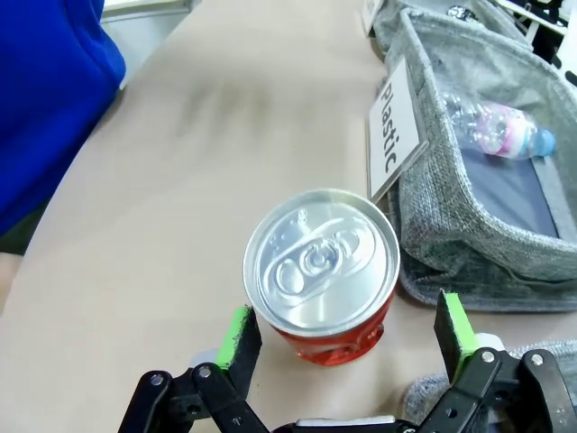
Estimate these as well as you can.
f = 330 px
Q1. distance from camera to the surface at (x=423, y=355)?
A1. It's roughly 19.7 cm from the lens.

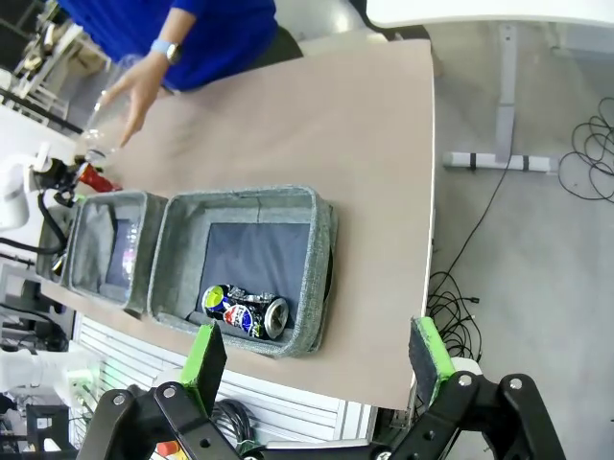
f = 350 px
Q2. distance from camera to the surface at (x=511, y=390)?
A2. It's roughly 8.5 cm from the lens.

